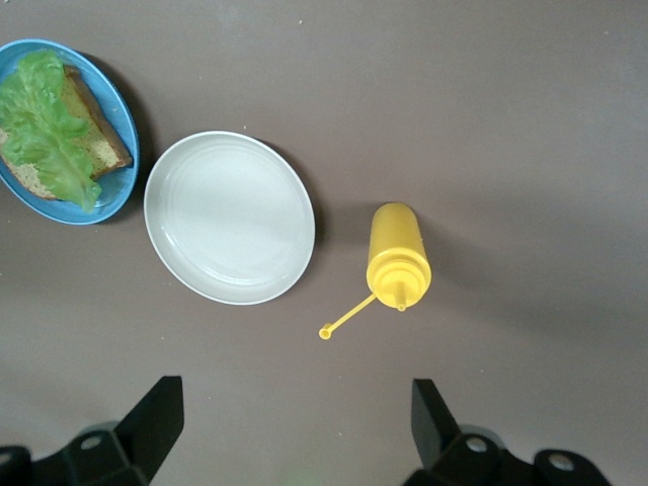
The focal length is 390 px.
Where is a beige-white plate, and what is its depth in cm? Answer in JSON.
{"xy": [230, 217], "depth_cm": 44.6}
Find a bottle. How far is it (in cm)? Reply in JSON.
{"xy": [397, 254], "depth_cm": 28.8}
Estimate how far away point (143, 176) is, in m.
0.456
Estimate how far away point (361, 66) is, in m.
0.371
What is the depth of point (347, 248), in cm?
44.0
